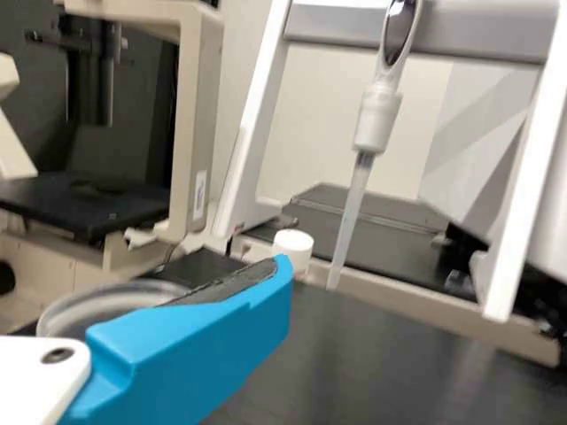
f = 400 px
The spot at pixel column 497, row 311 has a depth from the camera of 34.9 centimeters.
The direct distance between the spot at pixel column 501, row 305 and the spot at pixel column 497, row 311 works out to 0.6 centimeters.
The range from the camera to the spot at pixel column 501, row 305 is 34.8 centimeters.
